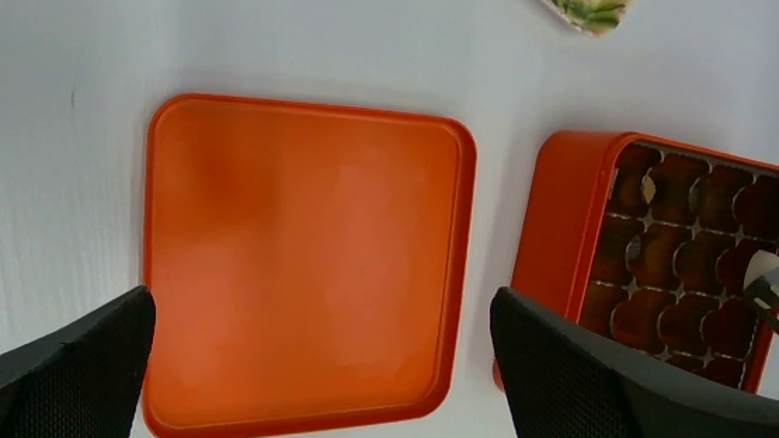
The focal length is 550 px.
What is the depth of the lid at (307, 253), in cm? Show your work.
Physical span: about 18.9 cm
Edges: (301, 430), (313, 105)
Span in the image = sqrt((313 - 301)^2 + (430 - 105)^2) = 325 px
Distance = focal length * physical span / span in the image = 550 * 18.9 / 325 = 32.0 cm
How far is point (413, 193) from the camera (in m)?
0.326
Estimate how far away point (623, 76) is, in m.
0.366
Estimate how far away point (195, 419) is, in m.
0.305
